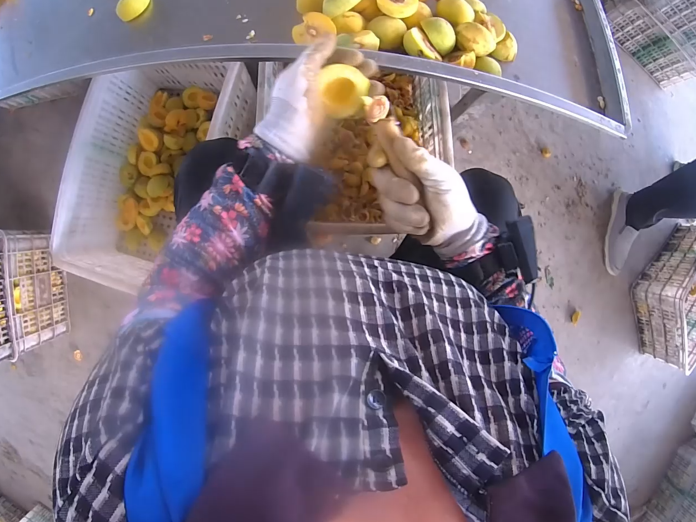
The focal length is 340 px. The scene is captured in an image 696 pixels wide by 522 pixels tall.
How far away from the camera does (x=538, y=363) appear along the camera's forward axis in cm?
23.1

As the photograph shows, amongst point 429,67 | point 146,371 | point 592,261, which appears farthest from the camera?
point 592,261

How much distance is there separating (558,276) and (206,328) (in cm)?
98.7

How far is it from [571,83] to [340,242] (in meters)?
0.630

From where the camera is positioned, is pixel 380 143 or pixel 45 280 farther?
pixel 45 280

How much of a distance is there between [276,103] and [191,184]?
20.0cm

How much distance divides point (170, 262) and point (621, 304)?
4.253 feet

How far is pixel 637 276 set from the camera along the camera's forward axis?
2.929 feet

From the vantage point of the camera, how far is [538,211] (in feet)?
2.827

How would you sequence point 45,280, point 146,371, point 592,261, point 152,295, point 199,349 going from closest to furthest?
point 146,371 → point 199,349 → point 152,295 → point 45,280 → point 592,261

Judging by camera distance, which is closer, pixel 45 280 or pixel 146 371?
pixel 146 371

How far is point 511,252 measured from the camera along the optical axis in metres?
0.340

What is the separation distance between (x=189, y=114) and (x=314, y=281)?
752 millimetres

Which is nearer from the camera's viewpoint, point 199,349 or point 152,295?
point 199,349

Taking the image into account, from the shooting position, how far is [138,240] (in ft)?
2.673

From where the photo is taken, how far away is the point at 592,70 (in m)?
0.458

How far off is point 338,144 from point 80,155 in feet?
1.937

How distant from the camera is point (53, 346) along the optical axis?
2.873 feet

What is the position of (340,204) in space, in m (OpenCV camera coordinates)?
(-0.015, -0.117, 0.699)

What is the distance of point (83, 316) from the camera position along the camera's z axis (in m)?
0.898

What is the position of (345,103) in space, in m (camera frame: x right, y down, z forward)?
(-0.001, -0.162, 0.327)

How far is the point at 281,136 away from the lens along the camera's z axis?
30.1cm

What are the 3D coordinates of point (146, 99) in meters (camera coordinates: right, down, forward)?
(-0.562, -0.459, 0.763)
